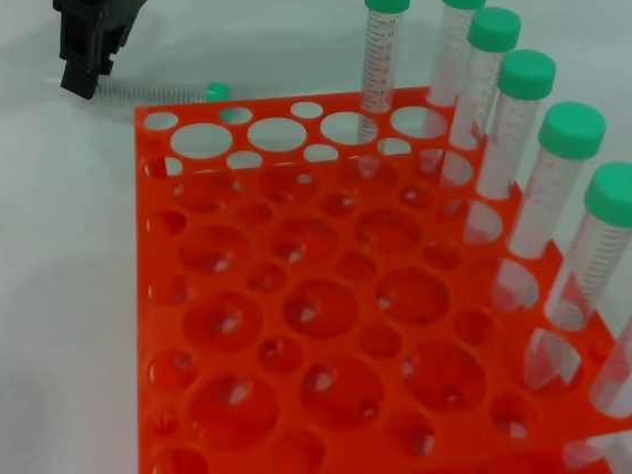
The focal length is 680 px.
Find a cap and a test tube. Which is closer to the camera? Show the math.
Cap: at (572, 131), depth ≈ 23.1 cm
Test tube: at (622, 198), depth ≈ 20.9 cm
Comparison: 20.9 < 23.1
Closer: test tube
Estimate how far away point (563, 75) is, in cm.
48.6
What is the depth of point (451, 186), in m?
0.333
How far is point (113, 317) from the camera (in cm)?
32.0
